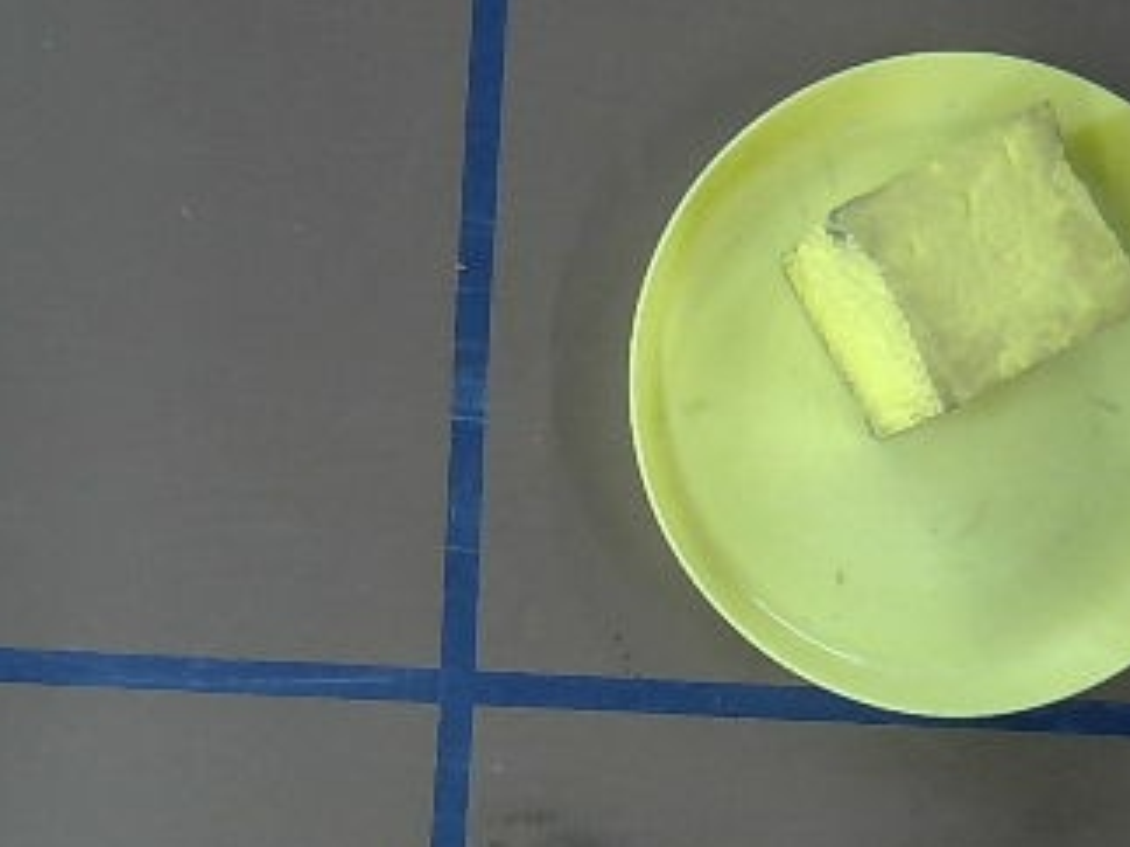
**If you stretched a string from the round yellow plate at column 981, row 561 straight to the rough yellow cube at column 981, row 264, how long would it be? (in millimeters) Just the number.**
93

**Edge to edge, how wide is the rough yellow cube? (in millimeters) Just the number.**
76

